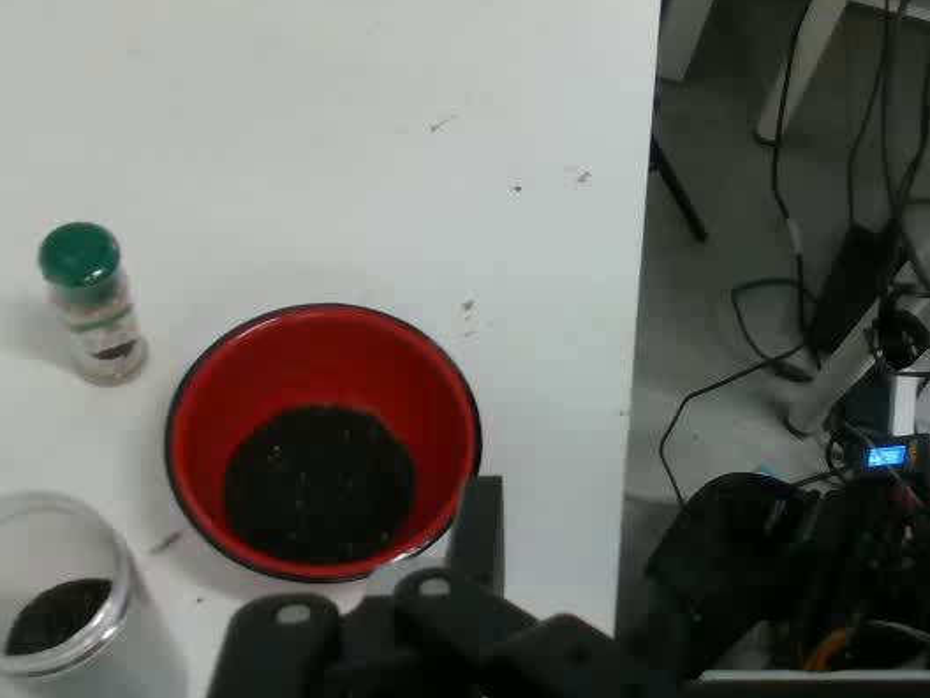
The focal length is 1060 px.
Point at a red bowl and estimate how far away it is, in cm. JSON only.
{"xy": [330, 353], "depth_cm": 58.8}
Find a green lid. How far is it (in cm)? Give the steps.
Pixel: (80, 254)
Edges: (79, 222), (79, 286)
Size in the image = 286 − 222 = 64 px
Real size ≈ 3.2 cm
Depth = focal length × real size ÷ size in the image = 1060 × 3.2 ÷ 64 = 53.0 cm
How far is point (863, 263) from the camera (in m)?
1.413
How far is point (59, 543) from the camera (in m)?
0.405
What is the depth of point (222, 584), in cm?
55.6
